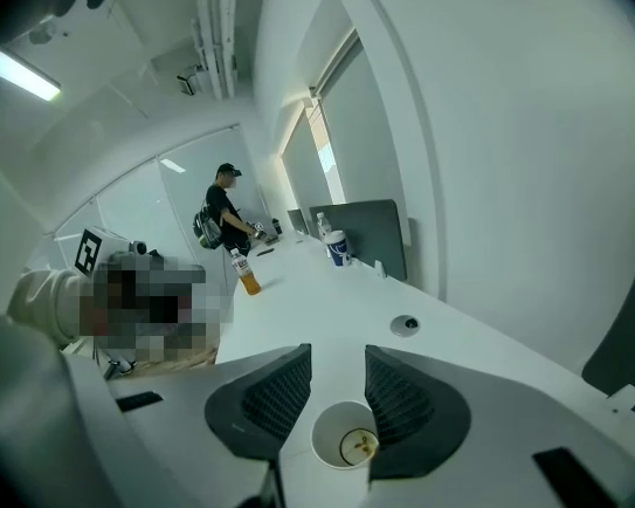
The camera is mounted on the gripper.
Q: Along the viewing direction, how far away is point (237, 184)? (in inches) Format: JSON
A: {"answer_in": 87.9}
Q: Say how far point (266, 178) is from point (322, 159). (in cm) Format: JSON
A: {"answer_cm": 139.0}
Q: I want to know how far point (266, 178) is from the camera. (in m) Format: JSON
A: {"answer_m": 2.311}
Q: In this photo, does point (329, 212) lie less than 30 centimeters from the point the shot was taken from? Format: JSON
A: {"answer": false}
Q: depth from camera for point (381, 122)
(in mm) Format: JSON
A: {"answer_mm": 607}
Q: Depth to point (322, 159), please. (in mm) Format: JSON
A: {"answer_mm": 1190}
